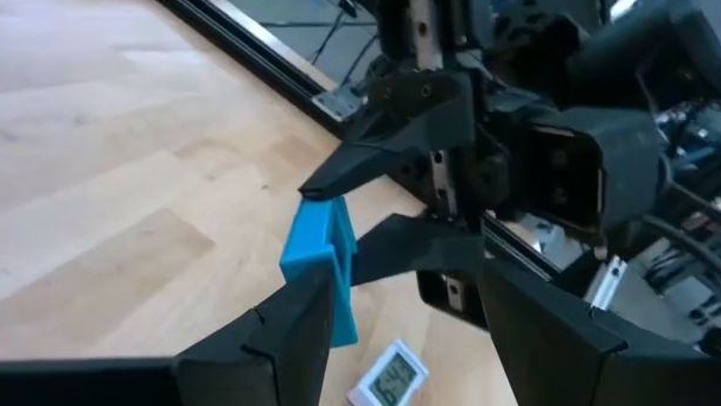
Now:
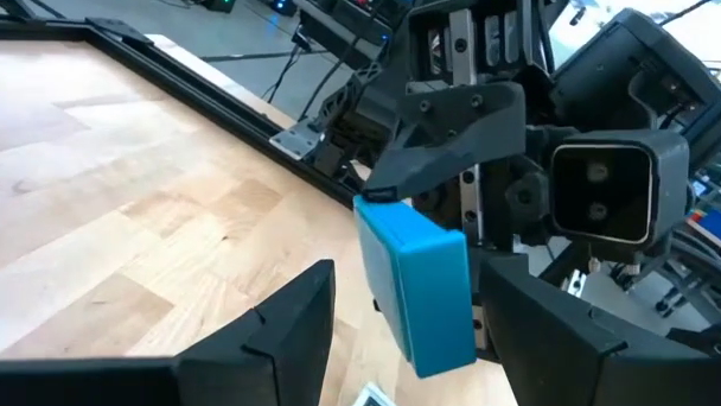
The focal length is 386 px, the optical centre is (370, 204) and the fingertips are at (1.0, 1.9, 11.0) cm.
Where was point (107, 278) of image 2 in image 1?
[156, 211]
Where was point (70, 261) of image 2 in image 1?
[123, 192]
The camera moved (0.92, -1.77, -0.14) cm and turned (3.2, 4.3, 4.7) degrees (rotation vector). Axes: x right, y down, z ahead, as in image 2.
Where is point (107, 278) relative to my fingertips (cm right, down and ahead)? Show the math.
Match in image 1: (156, 211)
Lens distortion: small
Without the rotation = (156, 211) rotated by (-3.2, -4.3, -4.7) degrees = (118, 253)
Shift in y = 253 − 278 = -25 px
Pixels from centre = 253 − 204 = 49 px
Depth = (focal length × move down − pixels from centre × move ahead) ÷ shift = (386 × (-1.77) − 49 × (-0.14)) ÷ (-25) = (-683.22 − (-6.86)) ÷ (-25) = -676.36 ÷ (-25) = 27.1 cm
Right of the camera ≈ -18.8 cm
Down from the camera ≈ 5.2 cm
From the fingertips = (right, down, depth) − fingertips = (-18.8, 5.2, 27.1) − (1.0, 1.9, 11.0) = (-19.8, 3.3, 16.1) cm
Between the fingers? no
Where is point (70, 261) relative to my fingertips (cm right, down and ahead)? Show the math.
Match in image 1: (123, 192)
Lens distortion: small
Without the rotation = (123, 192) rotated by (-3.2, -4.3, -4.7) degrees = (80, 236)
Shift in y = 236 − 261 = -25 px
Pixels from centre = 236 − 204 = 32 px
Depth = (focal length × move down − pixels from centre × move ahead) ÷ shift = (386 × (-1.77) − 32 × (-0.14)) ÷ (-25) = (-683.22 − (-4.48)) ÷ (-25) = -678.74 ÷ (-25) = 27.1 cm
Right of the camera ≈ -21.4 cm
Down from the camera ≈ 4.1 cm
From the fingertips = (right, down, depth) − fingertips = (-21.4, 4.1, 27.1) − (1.0, 1.9, 11.0) = (-22.4, 2.2, 16.1) cm
Between the fingers? no
